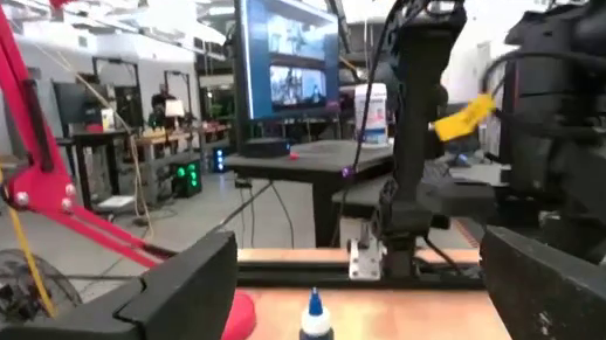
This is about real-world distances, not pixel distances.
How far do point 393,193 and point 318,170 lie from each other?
54.2 centimetres

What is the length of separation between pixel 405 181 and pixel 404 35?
0.647 feet

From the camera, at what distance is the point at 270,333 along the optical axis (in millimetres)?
525

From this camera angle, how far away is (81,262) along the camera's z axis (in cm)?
320.4

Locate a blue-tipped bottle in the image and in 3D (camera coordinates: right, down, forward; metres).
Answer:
[317, 334], at (0.015, 0.161, 0.367)

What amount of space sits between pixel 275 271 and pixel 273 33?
2.822 ft

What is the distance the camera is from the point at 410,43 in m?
0.456

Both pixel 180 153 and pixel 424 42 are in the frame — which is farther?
pixel 180 153

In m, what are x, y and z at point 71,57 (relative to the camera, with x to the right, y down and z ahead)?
(-3.196, -1.558, 5.371)

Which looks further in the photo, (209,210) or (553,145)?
(209,210)

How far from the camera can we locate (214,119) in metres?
5.876

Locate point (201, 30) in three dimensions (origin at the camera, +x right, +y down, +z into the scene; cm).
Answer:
(-147.0, -203.3, 559.3)

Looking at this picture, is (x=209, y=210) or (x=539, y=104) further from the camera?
(x=209, y=210)

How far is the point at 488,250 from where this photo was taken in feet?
0.327

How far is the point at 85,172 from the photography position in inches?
185.25

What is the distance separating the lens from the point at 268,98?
125.8 cm

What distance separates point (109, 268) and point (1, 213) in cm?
258.2

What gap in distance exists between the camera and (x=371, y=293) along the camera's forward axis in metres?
0.615
